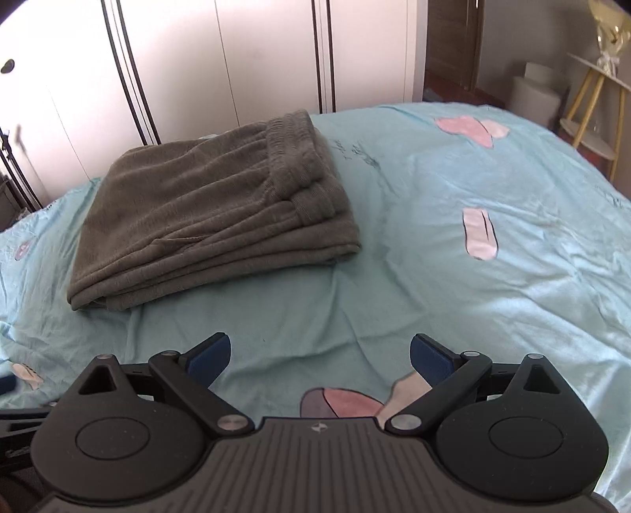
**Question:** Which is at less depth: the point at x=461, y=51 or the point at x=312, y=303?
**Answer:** The point at x=312, y=303.

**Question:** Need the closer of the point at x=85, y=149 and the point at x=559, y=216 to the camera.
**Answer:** The point at x=559, y=216.

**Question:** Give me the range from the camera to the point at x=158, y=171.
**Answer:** 315 mm.

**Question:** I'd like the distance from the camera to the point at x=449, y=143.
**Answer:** 415 mm.

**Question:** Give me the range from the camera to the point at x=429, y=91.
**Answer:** 2226 mm.

